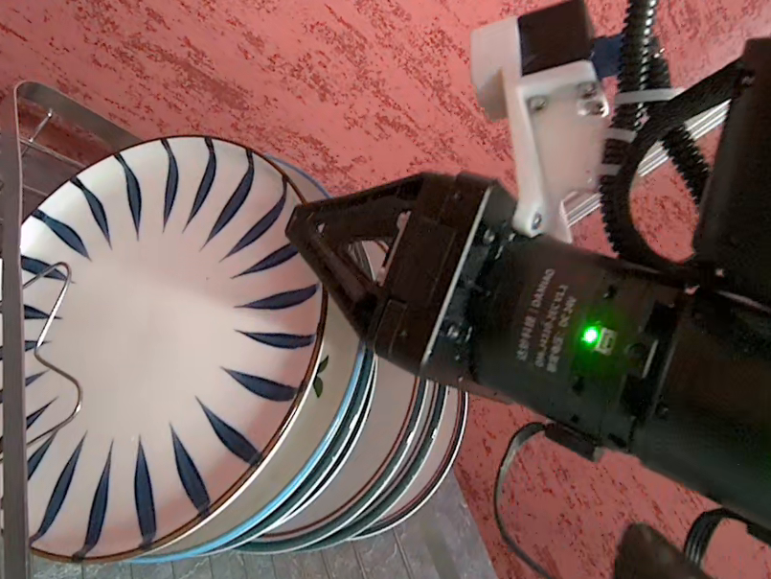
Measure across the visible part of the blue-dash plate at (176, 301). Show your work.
True size ≈ 19.5 cm
Edge pixels: (169, 138), (179, 537)
Size in the image = √((179 - 169)² + (537 - 138)²) = 399 px
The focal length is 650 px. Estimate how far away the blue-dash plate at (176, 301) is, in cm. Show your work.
Distance from the camera = focal length × true size / size in the image = 650 × 19.5 / 399 = 31.8 cm
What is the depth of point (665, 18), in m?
0.68
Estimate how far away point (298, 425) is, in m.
0.27
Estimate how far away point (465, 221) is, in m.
0.21
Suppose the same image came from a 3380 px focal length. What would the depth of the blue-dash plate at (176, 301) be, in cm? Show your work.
Distance from the camera = focal length × true size / size in the image = 3380 × 19.5 / 399 = 165.2 cm
